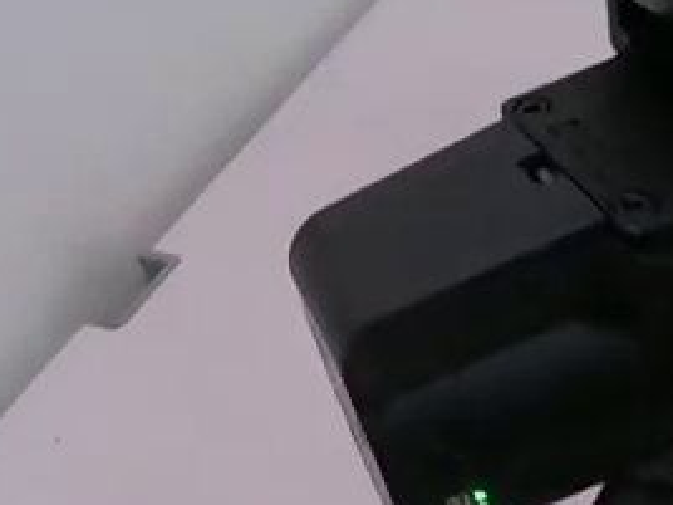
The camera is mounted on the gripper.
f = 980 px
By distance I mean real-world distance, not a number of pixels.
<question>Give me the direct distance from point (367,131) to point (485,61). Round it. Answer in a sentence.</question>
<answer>In the real scene, point (367,131) and point (485,61) are separated by 10cm, point to point.</answer>
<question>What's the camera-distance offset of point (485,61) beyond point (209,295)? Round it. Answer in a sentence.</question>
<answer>The offset in depth of point (485,61) relative to point (209,295) is 10cm.</answer>
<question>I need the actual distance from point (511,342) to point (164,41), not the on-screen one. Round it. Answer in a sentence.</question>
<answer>Point (511,342) and point (164,41) are 54cm apart.</answer>
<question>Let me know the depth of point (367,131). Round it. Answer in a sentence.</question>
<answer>Looking through the camera, point (367,131) is about 66cm away.</answer>
